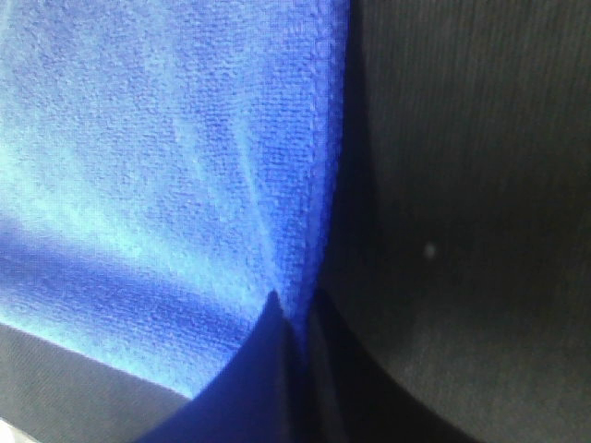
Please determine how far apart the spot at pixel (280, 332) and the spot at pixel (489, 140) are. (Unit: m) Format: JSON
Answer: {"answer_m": 0.062}
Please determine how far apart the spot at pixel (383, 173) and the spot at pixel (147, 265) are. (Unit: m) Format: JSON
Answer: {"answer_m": 0.088}
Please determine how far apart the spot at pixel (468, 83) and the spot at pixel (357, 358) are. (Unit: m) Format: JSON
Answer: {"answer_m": 0.062}
